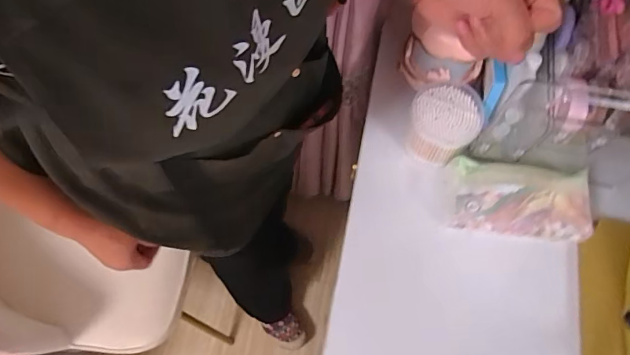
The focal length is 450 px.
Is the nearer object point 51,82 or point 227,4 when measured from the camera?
point 51,82

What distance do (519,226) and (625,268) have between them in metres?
0.14

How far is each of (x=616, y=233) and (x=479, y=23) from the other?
364mm

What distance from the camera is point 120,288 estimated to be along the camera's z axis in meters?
0.90

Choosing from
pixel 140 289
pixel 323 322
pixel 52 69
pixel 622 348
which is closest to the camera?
pixel 52 69

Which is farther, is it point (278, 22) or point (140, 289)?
point (140, 289)

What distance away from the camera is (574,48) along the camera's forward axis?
53.9 centimetres

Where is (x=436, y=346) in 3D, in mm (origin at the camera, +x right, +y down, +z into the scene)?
(233, 322, 852)

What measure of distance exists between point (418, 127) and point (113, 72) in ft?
1.38

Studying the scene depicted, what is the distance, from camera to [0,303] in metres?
0.85

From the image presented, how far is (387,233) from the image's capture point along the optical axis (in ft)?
3.25

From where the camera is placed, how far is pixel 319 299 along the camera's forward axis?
1.27 m

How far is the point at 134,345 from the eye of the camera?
0.85 metres

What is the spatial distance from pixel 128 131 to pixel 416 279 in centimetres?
77.8

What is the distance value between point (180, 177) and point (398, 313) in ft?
2.08

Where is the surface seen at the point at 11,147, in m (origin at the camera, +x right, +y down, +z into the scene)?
(-0.282, -0.028, 0.415)

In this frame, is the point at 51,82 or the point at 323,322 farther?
the point at 323,322

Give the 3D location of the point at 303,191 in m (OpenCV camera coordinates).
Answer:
(-0.035, 0.044, 1.377)

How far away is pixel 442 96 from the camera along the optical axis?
23.12 inches

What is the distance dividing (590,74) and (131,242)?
1.957 ft

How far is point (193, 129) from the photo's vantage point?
29.1cm

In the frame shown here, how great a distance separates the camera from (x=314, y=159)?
1.14 m

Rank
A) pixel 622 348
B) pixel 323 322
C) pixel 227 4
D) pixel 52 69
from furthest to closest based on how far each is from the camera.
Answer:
pixel 323 322
pixel 622 348
pixel 227 4
pixel 52 69
